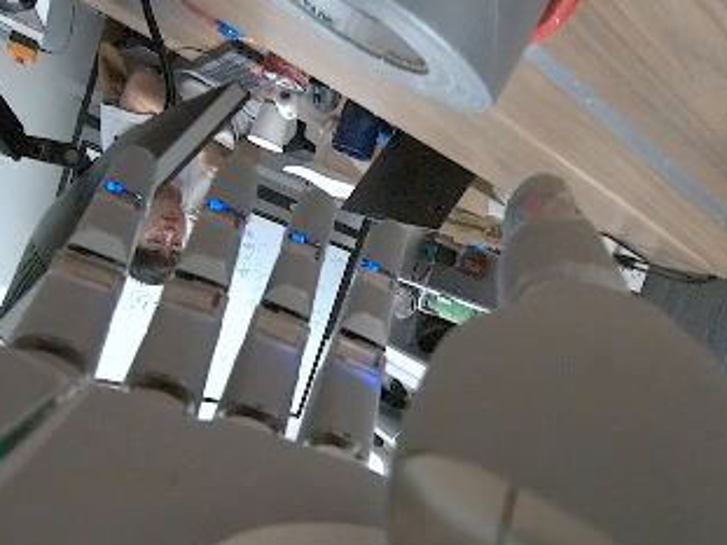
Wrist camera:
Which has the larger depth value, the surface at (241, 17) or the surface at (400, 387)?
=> the surface at (400, 387)
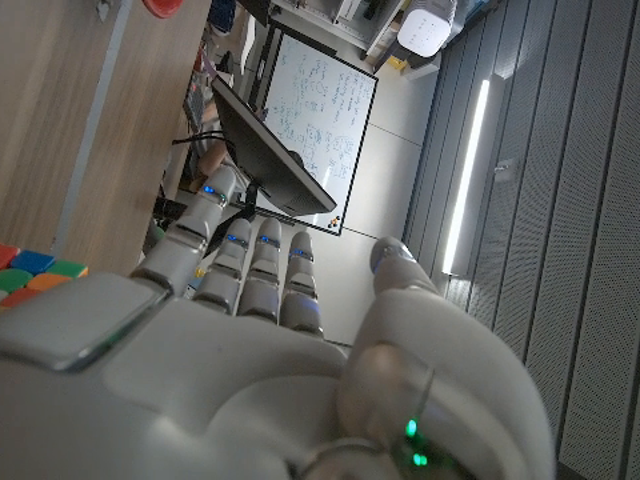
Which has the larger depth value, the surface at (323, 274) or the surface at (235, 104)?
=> the surface at (323, 274)
